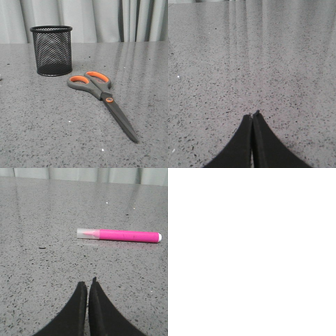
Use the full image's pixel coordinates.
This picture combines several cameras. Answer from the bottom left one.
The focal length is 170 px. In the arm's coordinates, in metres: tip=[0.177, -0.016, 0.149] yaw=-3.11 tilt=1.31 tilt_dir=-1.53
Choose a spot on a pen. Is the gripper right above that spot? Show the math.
Pen: pixel (118, 234)
Going straight down, the gripper lands at: (86, 332)
Error right in the image ≈ 0.047 m
Error up in the image ≈ 0.148 m
Image right, in the arm's axes = (cos(yaw), sin(yaw)) = (cos(-3.11), sin(-3.11)) = (-1.000, -0.032)
Image up, in the arm's axes = (-sin(yaw), cos(yaw)) = (0.032, -1.000)
Move = error right × image right + error up × image up = 0.047 × (-1.000, -0.032) + 0.148 × (0.032, -1.000) = (-0.042, -0.150) m
New position = tip + move = (0.177, -0.016) + (-0.042, -0.150) = (0.135, -0.166) m
Length of the move = √((-0.042)² + (-0.150)²) = 0.156 m
Lined up (within 0.02 m)? 0.156 ≥ 0.02, so no
